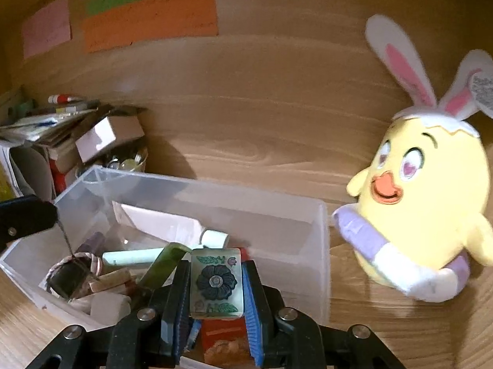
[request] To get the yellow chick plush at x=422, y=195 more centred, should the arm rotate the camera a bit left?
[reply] No.
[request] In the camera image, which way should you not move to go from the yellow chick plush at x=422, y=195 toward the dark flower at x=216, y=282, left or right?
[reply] Right.
